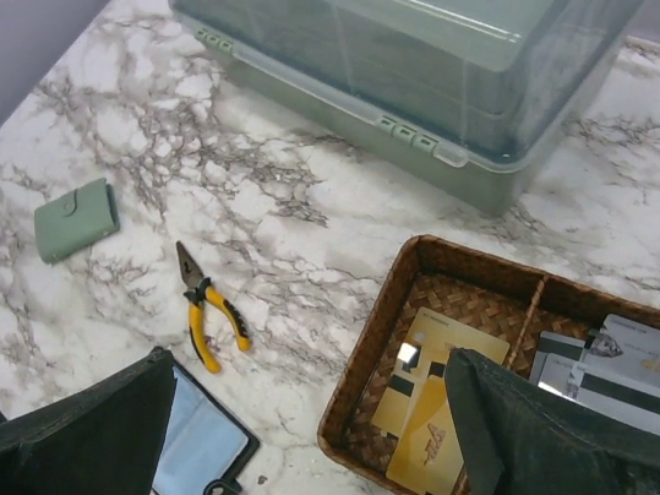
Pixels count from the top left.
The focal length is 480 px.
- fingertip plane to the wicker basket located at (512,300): 19.2 centimetres
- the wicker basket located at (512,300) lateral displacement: right by 16.8 centimetres
